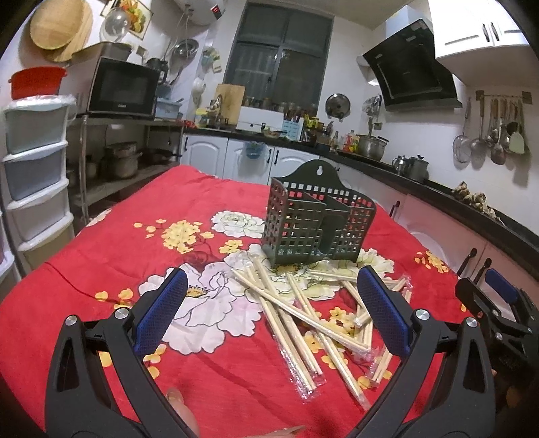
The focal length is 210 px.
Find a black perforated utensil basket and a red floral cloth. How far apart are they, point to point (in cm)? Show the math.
Black perforated utensil basket: at (317, 219), depth ≈ 30.0 cm
Red floral cloth: at (238, 389), depth ≈ 12.2 cm
Gap across the image ≈ 16.4 cm
Depth gap = 30.0 - 12.2 = 17.8 cm
Distance = sqrt(gap across the image^2 + depth gap^2) = sqrt(16.4^2 + 17.8^2) = 24.2 cm
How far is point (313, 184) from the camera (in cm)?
35.6
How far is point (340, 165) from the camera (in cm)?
133.3
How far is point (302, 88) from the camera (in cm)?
212.8
